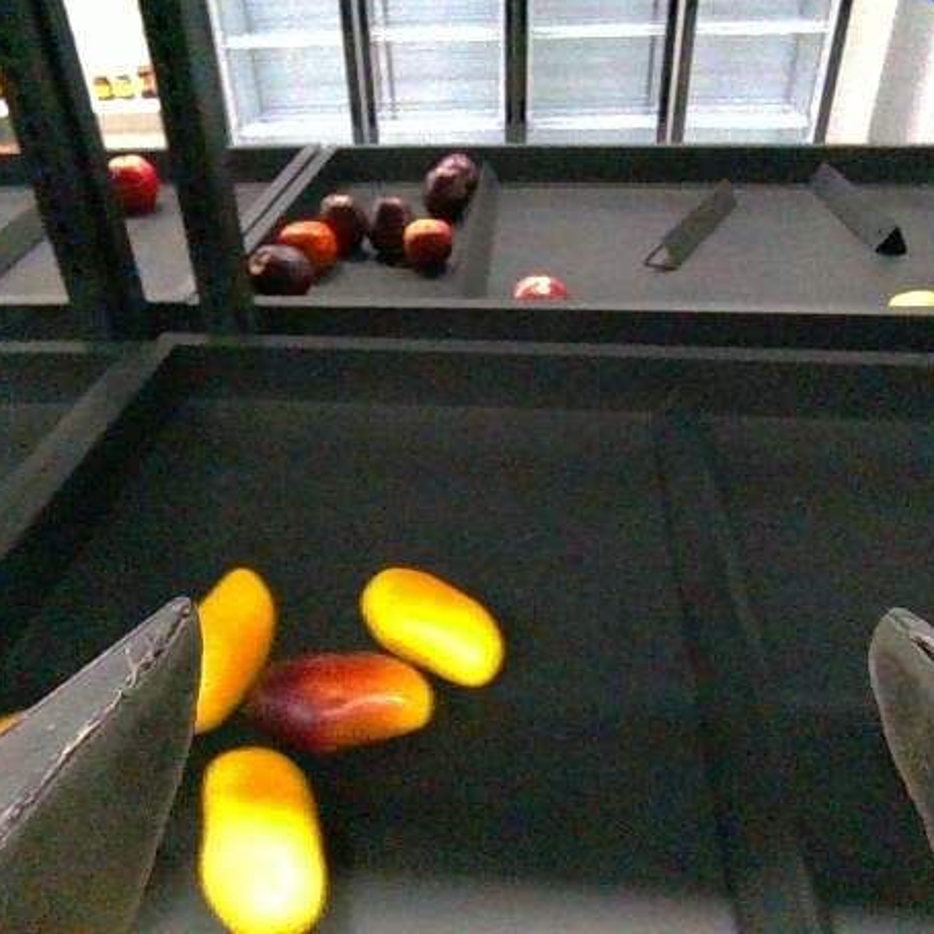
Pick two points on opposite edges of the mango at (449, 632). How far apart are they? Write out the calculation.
Physical size ~ 11.1 cm
Edge pixels: (364, 590), (501, 659)
Apparent size = sqrt((501 - 364)**2 + (659 - 590)**2) = 153 px
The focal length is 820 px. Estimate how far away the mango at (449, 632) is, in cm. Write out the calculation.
Distance = focal length * physical size / apparent size = 820 * 11.1 / 153 = 59.5 cm
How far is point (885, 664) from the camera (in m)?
0.10
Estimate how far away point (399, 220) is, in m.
1.20
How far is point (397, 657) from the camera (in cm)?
58.4
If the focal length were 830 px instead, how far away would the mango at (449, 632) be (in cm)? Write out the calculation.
Distance = focal length * physical size / apparent size = 830 * 11.1 / 153 = 60.2 cm
